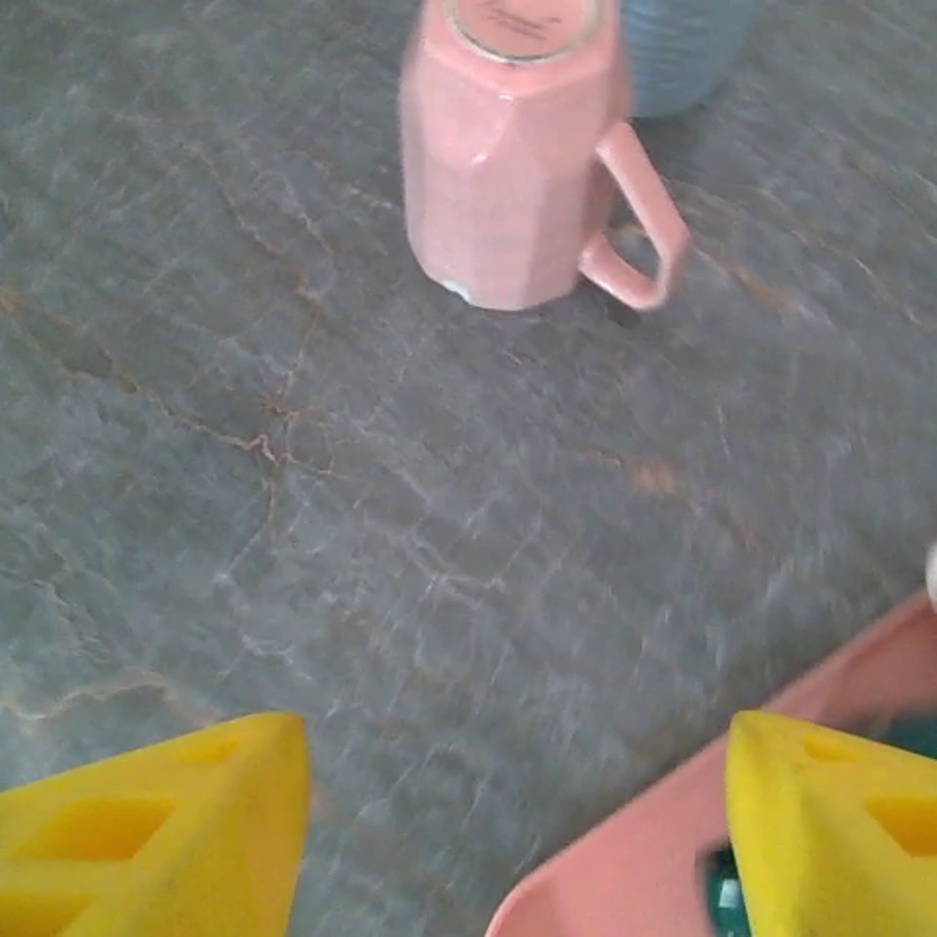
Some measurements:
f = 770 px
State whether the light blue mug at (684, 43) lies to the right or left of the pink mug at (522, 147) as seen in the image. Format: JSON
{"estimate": "right"}
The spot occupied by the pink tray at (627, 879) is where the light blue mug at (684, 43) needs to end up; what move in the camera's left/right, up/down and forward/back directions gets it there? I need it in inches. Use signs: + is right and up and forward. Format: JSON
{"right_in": -1.3, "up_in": -12.2, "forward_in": -2.3}
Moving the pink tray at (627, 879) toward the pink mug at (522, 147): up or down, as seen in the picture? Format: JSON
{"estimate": "up"}
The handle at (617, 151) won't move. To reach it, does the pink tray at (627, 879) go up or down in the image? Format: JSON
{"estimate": "up"}
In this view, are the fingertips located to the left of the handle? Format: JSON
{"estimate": true}
